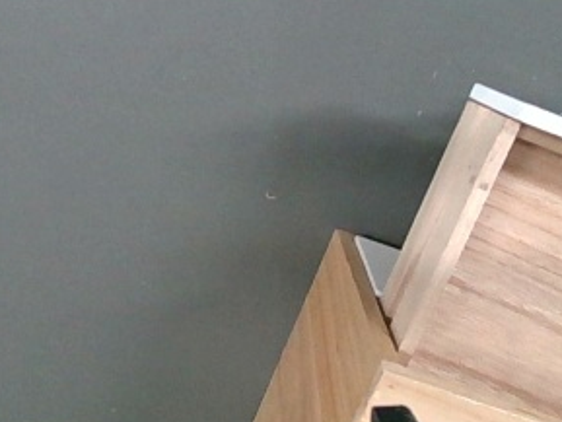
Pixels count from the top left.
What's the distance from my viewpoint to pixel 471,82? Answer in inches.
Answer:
21.8 inches.
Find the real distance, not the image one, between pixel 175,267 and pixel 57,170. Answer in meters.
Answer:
0.119 meters.
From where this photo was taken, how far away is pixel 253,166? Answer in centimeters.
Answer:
56.4 centimeters.
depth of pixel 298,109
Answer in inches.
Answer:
21.8 inches.
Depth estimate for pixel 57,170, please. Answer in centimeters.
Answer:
55.8 centimeters.
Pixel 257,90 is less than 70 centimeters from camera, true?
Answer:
Yes.
